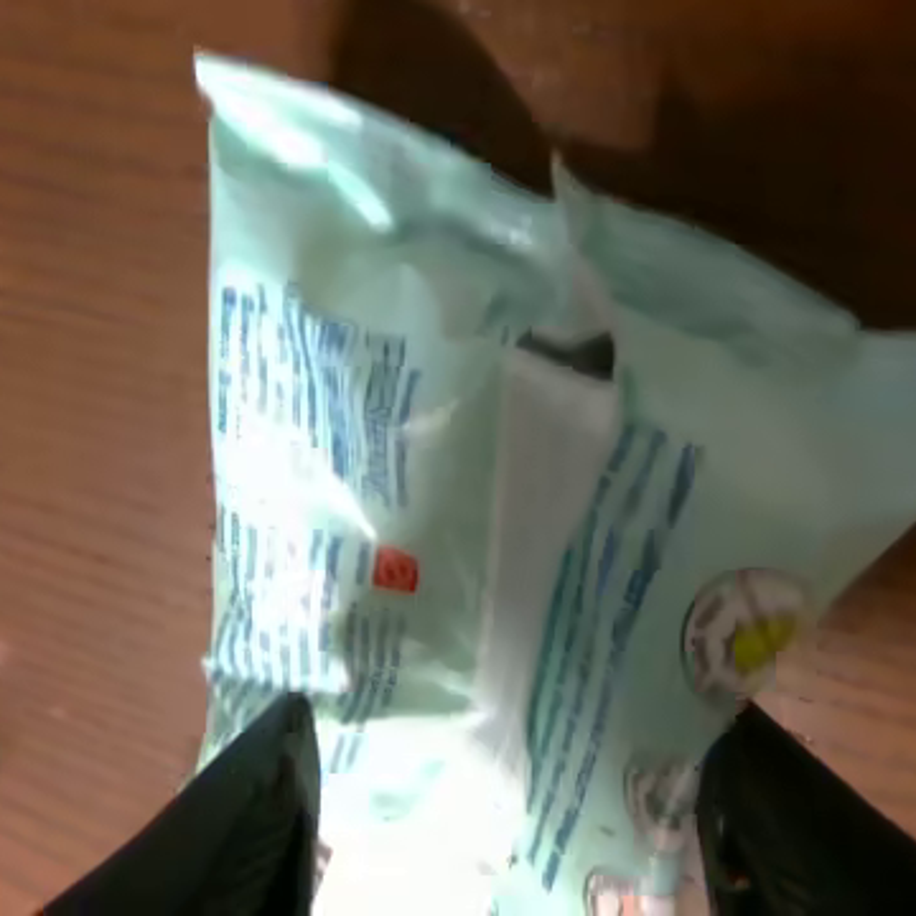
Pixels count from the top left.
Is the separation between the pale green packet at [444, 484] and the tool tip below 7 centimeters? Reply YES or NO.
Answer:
YES.
